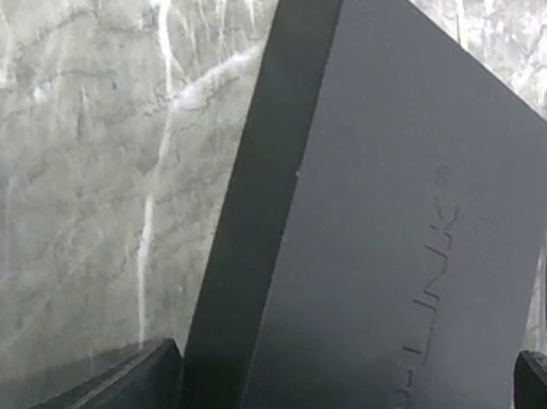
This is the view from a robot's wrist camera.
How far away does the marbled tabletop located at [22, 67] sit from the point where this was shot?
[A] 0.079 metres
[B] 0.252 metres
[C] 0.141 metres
C
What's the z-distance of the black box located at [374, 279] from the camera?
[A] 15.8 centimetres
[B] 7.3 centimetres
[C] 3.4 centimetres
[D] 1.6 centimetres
A
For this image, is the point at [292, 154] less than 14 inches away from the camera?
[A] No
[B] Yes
B
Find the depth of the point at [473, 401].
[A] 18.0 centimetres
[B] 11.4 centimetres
A
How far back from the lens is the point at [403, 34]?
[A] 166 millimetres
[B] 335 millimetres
A
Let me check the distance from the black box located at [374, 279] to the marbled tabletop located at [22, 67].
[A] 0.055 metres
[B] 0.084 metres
B
